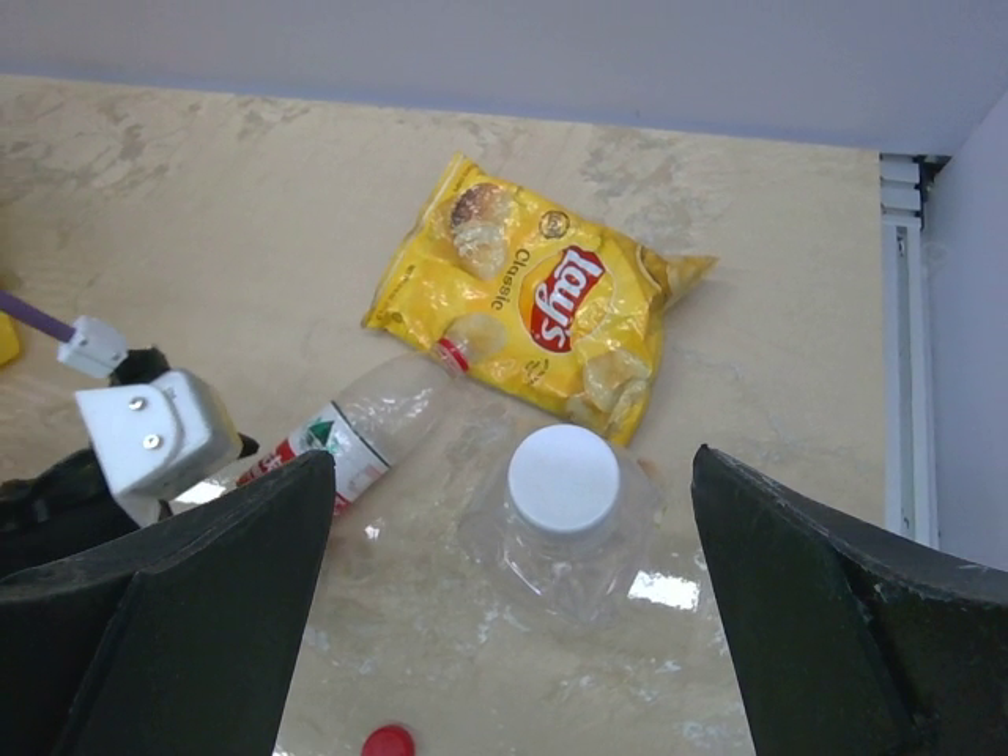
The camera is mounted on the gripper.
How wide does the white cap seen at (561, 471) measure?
Probably around 1.5 inches.

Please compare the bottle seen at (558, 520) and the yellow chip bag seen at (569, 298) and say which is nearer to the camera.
The bottle is nearer the lens.

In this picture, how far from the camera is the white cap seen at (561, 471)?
About 8.5 inches from the camera.

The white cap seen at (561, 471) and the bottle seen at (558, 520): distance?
Around 0.7 inches.

